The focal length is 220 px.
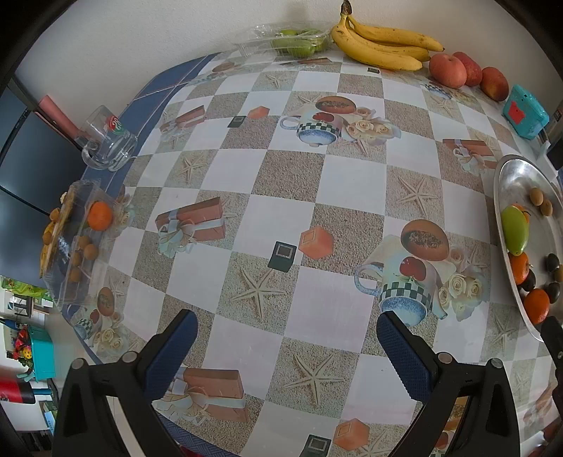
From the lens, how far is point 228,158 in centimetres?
23.6

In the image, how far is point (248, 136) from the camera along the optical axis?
24.1 cm

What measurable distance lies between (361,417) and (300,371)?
2.86 inches

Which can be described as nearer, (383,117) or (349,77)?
(383,117)

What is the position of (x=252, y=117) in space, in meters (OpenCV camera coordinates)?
(-0.044, -0.176, 0.251)

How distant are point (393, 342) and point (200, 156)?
28.0 centimetres

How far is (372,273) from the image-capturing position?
170 mm

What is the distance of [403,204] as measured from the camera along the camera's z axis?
0.183 m

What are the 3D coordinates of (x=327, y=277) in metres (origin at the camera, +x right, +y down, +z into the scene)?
(0.035, 0.025, 0.176)

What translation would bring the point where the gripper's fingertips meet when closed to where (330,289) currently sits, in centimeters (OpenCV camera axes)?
(3.8, 0.0, 4.3)

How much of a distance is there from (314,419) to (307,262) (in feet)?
0.465

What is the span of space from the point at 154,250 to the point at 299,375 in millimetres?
204

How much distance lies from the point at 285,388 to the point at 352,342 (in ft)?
0.224

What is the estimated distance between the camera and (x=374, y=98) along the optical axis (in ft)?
0.739

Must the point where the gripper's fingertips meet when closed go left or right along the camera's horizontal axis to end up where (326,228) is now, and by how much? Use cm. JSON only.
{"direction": "right", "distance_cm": 3.7}

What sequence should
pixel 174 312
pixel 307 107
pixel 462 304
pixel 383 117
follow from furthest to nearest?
pixel 307 107, pixel 383 117, pixel 174 312, pixel 462 304

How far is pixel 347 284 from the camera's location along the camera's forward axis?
17.2 cm

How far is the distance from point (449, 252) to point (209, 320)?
0.771 feet

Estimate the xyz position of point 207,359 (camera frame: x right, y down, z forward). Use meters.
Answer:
(-0.073, 0.105, 0.174)

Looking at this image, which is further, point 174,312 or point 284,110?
point 284,110

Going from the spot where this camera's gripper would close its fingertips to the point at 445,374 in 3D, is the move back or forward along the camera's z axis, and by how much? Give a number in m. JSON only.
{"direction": "back", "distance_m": 0.079}

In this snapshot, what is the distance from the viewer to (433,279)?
0.157 m

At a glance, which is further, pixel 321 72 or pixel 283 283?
pixel 321 72

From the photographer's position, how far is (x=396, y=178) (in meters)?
0.191

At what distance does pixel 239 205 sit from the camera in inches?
8.40

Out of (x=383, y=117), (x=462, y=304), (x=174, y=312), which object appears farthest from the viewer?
(x=383, y=117)

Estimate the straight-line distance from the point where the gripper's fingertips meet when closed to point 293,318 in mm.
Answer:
49
